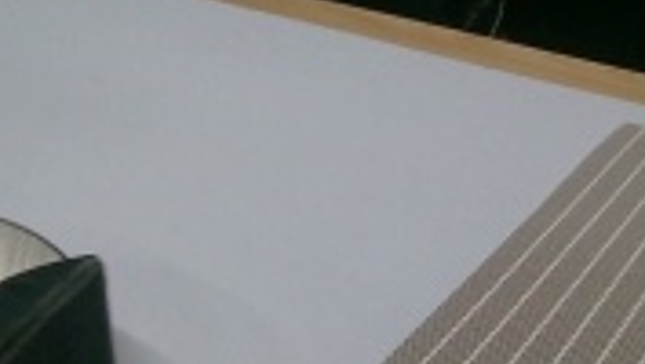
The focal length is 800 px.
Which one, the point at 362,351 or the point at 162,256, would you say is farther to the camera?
the point at 162,256

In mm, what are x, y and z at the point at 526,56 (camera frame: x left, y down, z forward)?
(-141, -85, 549)

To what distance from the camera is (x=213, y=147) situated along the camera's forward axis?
1.378 ft

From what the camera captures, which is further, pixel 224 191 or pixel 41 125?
pixel 41 125

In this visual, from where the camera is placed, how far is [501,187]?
14.70 inches

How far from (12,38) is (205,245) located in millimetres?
298

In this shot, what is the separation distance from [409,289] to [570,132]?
0.163 m

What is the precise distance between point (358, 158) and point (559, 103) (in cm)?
13.2

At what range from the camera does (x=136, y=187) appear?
385 millimetres

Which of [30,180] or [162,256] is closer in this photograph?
[162,256]

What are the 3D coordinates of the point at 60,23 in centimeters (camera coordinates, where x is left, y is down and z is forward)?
(18.2, -10.9, 58.5)

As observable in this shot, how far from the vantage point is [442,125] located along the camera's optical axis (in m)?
0.435

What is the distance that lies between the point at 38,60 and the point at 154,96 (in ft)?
0.334

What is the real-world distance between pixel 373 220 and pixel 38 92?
0.238 m

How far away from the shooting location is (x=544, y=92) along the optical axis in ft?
1.540

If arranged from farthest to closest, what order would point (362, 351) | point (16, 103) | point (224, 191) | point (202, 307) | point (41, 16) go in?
point (41, 16) > point (16, 103) > point (224, 191) > point (202, 307) > point (362, 351)

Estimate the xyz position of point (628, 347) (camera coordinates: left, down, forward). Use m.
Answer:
(-0.110, 0.059, 0.272)

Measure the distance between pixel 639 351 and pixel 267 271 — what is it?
14.7 centimetres

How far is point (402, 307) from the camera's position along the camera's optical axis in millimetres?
299

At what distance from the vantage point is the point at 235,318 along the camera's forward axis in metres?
0.298

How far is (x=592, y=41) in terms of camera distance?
177.2cm

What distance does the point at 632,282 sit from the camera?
30.4 centimetres

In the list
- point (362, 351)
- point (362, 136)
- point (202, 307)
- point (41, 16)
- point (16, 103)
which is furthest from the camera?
point (41, 16)
